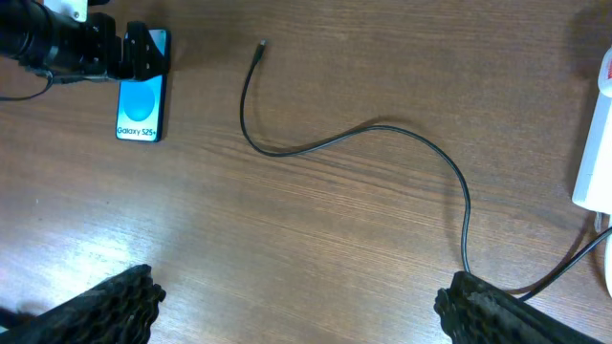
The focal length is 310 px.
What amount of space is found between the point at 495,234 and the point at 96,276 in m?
0.537

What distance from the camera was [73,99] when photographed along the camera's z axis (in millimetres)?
483

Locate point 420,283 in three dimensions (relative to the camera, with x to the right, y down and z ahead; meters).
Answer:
(0.129, 0.124, 0.341)

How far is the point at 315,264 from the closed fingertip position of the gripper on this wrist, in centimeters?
28.9

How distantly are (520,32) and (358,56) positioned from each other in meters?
0.170

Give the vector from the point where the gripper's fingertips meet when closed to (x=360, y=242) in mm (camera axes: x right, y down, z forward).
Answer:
(66, 48, 265)

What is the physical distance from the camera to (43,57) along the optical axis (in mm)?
291

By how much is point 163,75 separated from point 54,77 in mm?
125

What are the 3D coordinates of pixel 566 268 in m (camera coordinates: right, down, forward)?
(0.261, 0.097, 0.304)

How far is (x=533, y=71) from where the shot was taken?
0.319 meters

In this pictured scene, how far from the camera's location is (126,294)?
8.1cm

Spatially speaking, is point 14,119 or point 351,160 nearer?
point 351,160

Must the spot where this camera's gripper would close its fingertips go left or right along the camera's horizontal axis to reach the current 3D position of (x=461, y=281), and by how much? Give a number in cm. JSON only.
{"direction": "right", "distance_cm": 4.6}

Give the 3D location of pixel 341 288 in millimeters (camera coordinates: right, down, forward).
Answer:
(45, 138, 364)

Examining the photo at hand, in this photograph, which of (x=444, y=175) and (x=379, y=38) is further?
(x=379, y=38)

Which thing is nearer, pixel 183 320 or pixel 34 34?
pixel 34 34

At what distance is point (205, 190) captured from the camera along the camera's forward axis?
415 mm

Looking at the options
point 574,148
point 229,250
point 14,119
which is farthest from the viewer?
point 14,119

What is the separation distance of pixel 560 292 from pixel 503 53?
9.92 inches

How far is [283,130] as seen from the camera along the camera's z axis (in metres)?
0.389

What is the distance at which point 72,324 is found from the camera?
6.3 centimetres

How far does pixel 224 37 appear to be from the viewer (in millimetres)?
416

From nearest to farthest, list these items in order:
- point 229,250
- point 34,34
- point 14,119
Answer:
point 34,34, point 229,250, point 14,119

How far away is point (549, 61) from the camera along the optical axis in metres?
0.316

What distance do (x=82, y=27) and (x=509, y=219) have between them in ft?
1.605

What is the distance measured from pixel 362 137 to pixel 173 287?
0.323 m

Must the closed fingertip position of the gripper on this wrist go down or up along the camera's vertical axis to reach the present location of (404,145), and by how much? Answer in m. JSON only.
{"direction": "up", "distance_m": 0.063}
